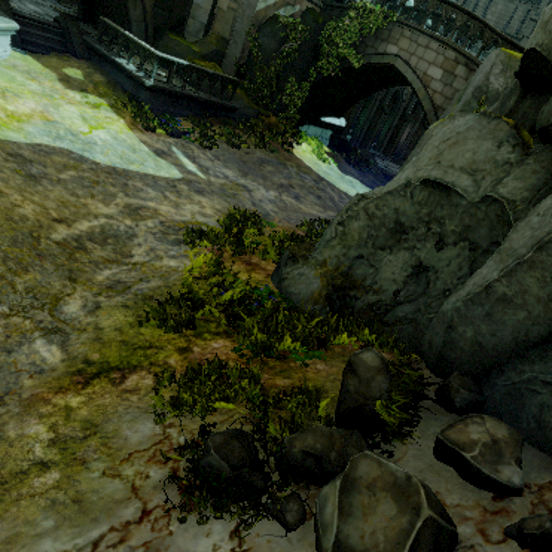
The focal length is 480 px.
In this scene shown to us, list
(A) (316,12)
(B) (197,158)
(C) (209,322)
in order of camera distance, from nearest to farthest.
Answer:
(C) (209,322) < (B) (197,158) < (A) (316,12)

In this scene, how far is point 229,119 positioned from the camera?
1914 centimetres

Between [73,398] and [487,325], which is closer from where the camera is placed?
[487,325]

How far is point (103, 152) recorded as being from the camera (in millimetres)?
12843

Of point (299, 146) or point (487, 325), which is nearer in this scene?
point (487, 325)

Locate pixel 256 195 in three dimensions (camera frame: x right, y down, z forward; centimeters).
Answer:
(-52, -253, 1516)

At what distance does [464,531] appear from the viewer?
376cm

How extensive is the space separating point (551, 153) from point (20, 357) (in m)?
7.82

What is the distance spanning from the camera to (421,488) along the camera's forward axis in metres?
3.44

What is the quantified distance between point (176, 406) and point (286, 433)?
1.35 m

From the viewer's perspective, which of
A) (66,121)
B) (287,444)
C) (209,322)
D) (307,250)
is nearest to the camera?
(287,444)

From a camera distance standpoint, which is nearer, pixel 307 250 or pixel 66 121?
pixel 307 250

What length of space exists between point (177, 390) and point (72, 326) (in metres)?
2.34

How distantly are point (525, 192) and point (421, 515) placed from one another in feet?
16.4

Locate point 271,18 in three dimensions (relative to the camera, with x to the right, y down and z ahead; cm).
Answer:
(-7, -1032, 1925)

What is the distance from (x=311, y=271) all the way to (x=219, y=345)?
2.47 meters

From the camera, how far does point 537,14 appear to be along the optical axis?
1307 inches

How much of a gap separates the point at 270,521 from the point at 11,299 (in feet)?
16.9

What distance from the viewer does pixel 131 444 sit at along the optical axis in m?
5.10

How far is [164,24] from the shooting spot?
1936 centimetres

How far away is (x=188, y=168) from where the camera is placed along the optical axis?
1453cm

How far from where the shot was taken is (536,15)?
33.2 metres

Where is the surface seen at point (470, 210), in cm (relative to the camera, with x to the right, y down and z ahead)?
(306, -102, 712)
